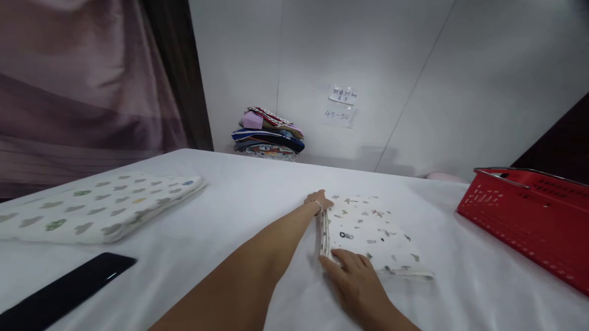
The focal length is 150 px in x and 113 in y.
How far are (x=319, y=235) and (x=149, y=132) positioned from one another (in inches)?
61.05

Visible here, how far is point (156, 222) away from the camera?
0.448 m

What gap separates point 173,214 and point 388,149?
1.580m

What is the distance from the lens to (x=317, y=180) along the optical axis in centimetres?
65.2

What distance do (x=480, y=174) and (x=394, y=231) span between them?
41.1 centimetres

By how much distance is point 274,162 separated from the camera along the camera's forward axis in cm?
82.0

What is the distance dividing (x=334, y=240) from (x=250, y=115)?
103.0 cm

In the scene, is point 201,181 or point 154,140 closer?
point 201,181

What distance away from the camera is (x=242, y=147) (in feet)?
3.573

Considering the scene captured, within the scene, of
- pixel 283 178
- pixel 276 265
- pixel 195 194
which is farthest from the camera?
pixel 283 178

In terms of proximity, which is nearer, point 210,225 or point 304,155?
point 210,225

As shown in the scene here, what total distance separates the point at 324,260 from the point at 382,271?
0.122 m

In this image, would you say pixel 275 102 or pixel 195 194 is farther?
pixel 275 102

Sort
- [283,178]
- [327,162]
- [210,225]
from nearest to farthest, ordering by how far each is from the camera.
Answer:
1. [210,225]
2. [283,178]
3. [327,162]

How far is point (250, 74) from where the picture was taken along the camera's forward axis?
1088mm

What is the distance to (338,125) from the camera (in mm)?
1276

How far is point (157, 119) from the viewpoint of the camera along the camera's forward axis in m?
1.371

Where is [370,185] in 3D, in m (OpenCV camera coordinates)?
(0.339, 0.118, 0.629)

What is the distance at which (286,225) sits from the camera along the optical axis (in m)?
0.285

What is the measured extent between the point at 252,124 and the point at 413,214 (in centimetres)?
103.6

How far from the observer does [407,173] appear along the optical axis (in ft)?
4.952

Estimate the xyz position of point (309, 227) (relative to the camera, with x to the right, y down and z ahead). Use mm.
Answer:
(44, 231, 422)

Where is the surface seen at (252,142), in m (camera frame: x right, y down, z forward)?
(-0.257, -0.196, 1.050)
